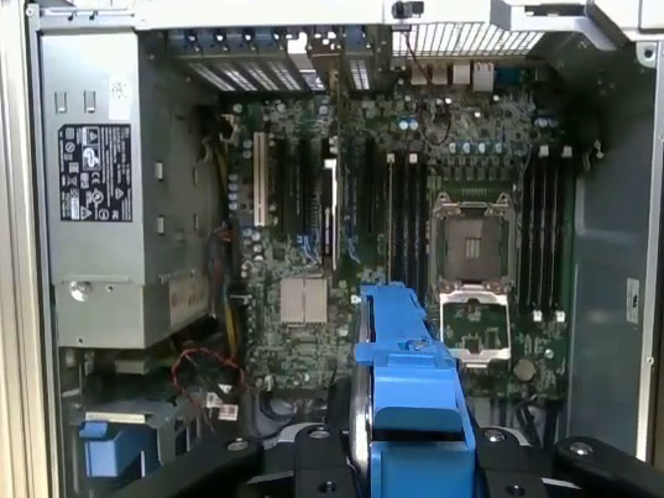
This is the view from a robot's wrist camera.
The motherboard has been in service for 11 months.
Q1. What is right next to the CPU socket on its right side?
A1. Black memory slots

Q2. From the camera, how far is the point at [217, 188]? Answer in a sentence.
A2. The point at [217, 188] sits 46.7 centimetres from the camera.

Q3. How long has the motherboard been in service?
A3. 11 months

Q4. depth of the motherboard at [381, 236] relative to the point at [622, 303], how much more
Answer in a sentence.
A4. The distance from the camera to the motherboard at [381, 236] minus the distance to the point at [622, 303] comes out to 11.0 centimetres.

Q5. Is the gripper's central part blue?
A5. Yes, the part in the middle of the gripper is blue.

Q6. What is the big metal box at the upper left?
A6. A power supply

